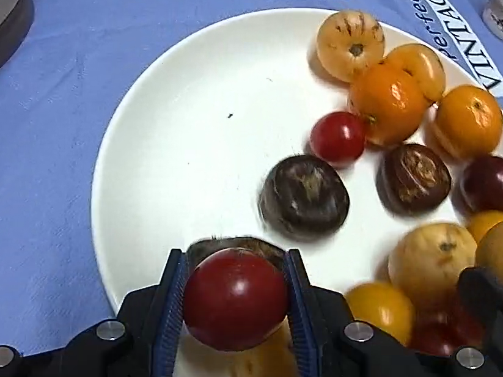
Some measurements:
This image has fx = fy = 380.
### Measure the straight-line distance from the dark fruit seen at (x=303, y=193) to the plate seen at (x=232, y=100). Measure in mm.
81 millimeters

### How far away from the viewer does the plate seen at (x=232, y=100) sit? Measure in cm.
22.5 centimeters

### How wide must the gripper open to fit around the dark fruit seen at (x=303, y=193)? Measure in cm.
4.2 centimeters

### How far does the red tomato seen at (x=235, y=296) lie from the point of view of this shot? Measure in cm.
9.9 centimeters

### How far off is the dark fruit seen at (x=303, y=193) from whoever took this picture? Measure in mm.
173 millimeters

